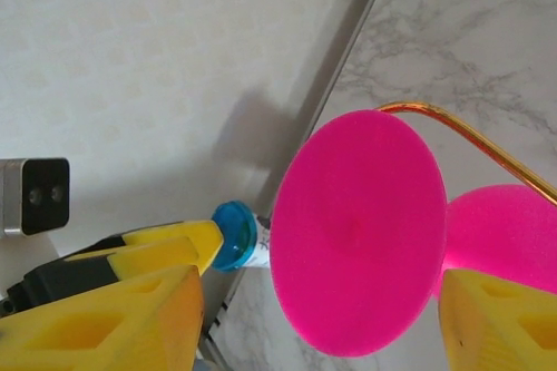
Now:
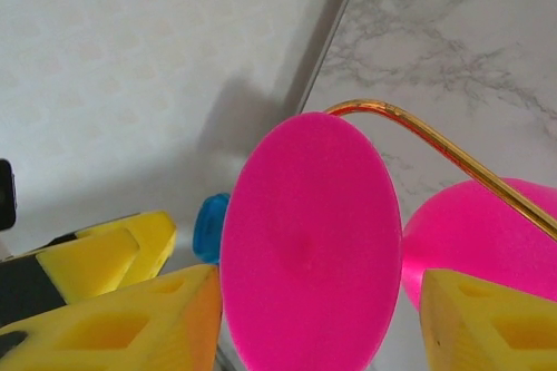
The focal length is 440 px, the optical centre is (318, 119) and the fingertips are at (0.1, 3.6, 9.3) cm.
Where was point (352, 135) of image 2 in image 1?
[402, 129]
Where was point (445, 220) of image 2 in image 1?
[469, 217]
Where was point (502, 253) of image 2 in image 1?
[527, 251]
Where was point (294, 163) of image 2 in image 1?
[348, 153]
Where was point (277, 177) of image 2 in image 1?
[331, 166]
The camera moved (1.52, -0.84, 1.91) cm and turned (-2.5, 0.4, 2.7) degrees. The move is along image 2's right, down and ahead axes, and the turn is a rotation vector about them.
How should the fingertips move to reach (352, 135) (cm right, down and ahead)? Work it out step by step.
Same point in image 1: (402, 129)
Lens distortion: small
Without the rotation = (402, 129) rotated by (2.5, -0.4, -2.7) degrees = (399, 106)
Shift in x = 399 - 352 = 47 px
Pixels from centre = 399 - 318 = 81 px
Depth = (focal length · move right - pixels from centre · move ahead) / shift = (440 · 1.52 - 81 · 1.91) / 47 = (668.8 - 154.71) / 47 = 514.09 / 47 = 10.9 cm
Right of the camera = (x - centre x) · depth / focal length = (352 - 318) · 10.9 / 440 = 0.8 cm
Down from the camera = (y - centre y) · depth / focal length = (135 - 119) · 10.9 / 440 = 0.4 cm
Offset = (right, down, depth) - fingertips = (0.8, 0.4, 10.9) - (0.1, 3.6, 9.3) = (0.7, -3.2, 1.6) cm
Between the fingers? no
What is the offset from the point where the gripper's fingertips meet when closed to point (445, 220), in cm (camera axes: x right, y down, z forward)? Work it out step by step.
Same point in image 1: (469, 217)
Lens distortion: small
Without the rotation = (469, 217) rotated by (2.5, -0.4, -2.7) degrees = (468, 190)
Shift in y = 190 - 220 = -30 px
Pixels from centre = 190 - 119 = 71 px
Depth = (focal length · move down - pixels from centre · move ahead) / shift = (440 · (-0.84) - 71 · 1.91) / (-30) = (-369.6 - 135.61) / (-30) = -505.21 / (-30) = 16.8 cm
Right of the camera = (x - centre x) · depth / focal length = (445 - 318) · 16.8 / 440 = 4.8 cm
Down from the camera = (y - centre y) · depth / focal length = (220 - 119) · 16.8 / 440 = 3.9 cm
Offset = (right, down, depth) - fingertips = (4.8, 3.9, 16.8) - (0.1, 3.6, 9.3) = (4.7, 0.3, 7.5) cm
Between the fingers? no
